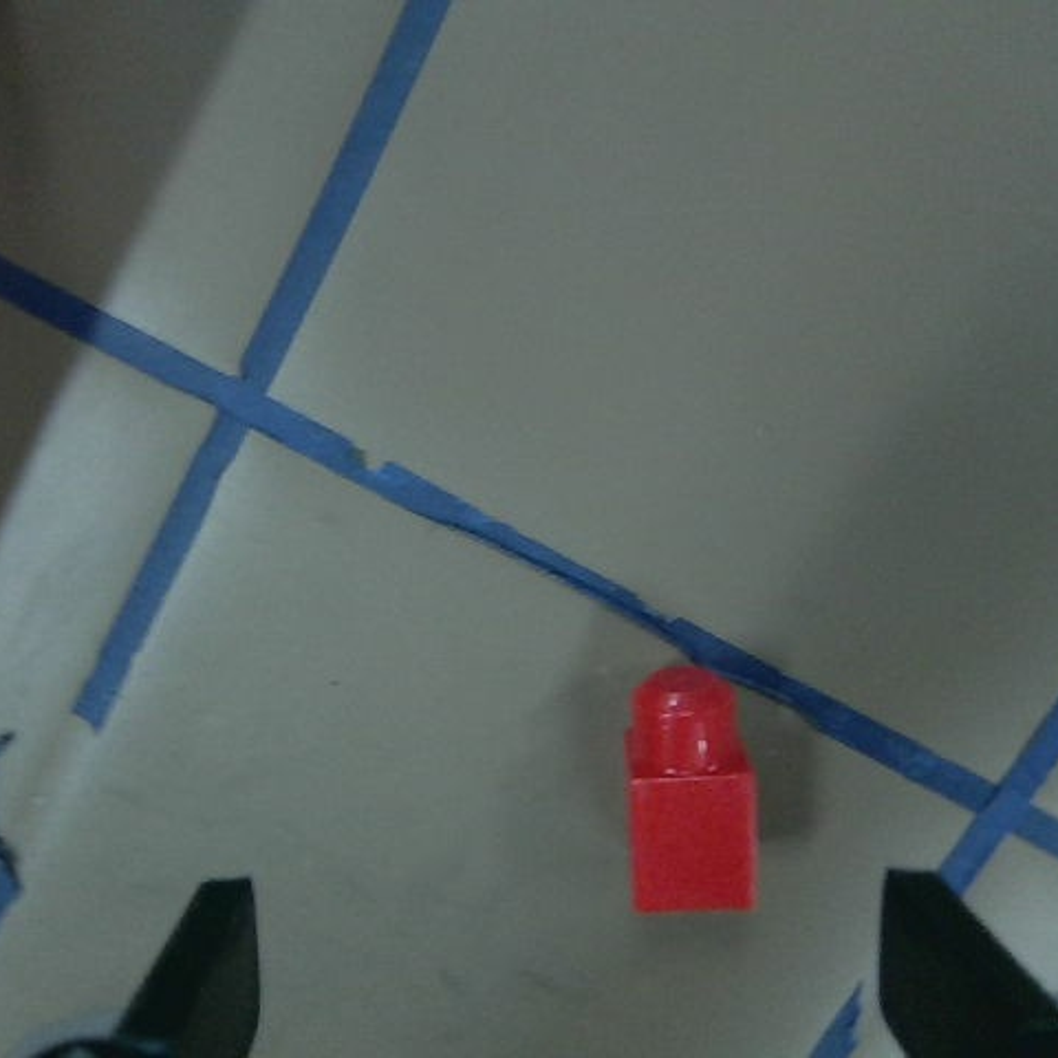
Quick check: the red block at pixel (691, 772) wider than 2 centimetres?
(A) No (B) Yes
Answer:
(B) Yes
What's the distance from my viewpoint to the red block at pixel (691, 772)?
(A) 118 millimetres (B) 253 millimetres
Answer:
(B) 253 millimetres
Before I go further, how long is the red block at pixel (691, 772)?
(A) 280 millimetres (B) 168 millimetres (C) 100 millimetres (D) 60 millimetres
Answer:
(D) 60 millimetres
